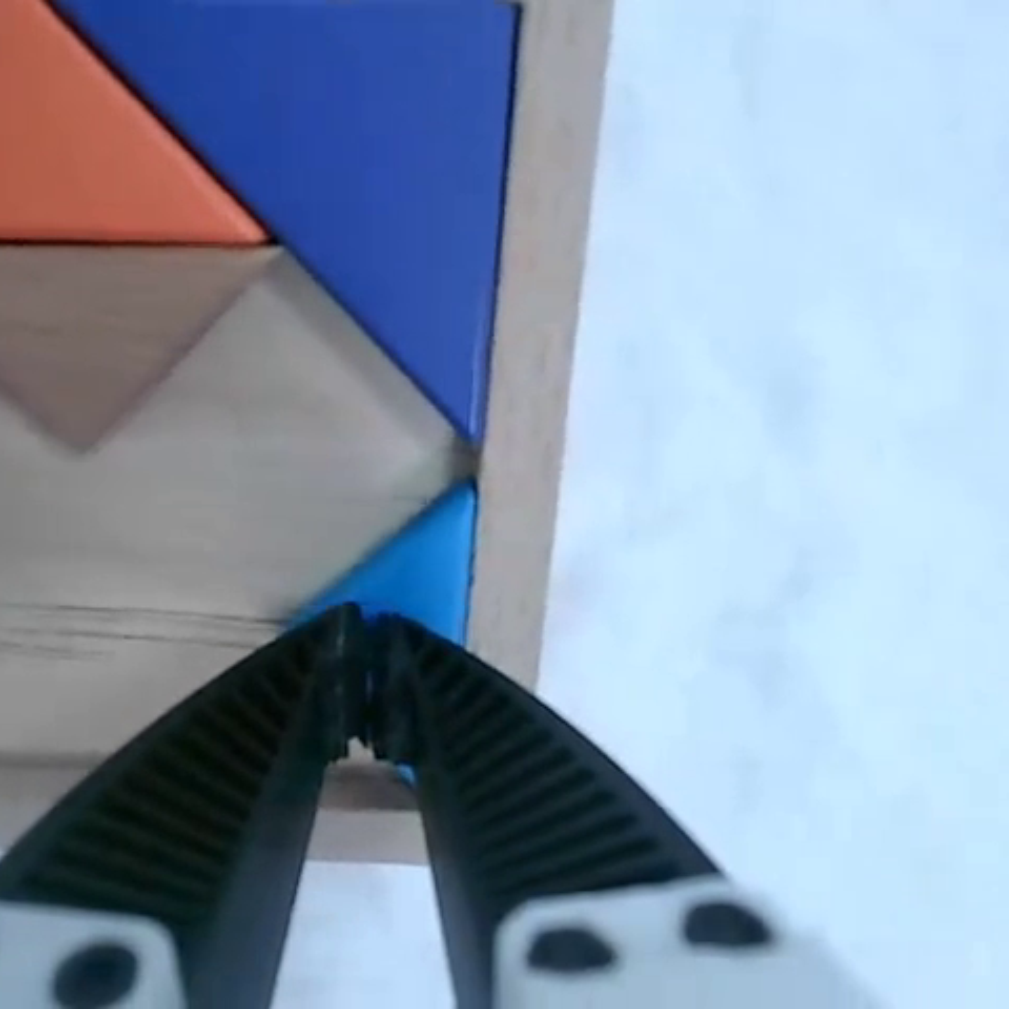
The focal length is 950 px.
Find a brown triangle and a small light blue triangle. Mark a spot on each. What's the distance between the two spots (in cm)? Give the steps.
Brown triangle: pixel (68, 335), depth ~ 11.5 cm
Small light blue triangle: pixel (427, 558), depth ~ 12.3 cm
Gap across the image ~ 5.1 cm
Depth gap = 12.3 - 11.5 = 0.8 cm
Total distance = sqrt(gap across the image**2 + depth gap**2) = sqrt(5.1**2 + 0.8**2) = 5.2 cm
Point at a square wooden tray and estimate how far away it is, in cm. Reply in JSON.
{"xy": [543, 314], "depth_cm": 11.0}
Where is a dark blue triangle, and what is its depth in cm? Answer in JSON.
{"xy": [328, 148], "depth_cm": 10.3}
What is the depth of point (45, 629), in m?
0.13
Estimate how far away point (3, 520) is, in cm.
12.8
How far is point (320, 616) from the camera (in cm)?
12.6
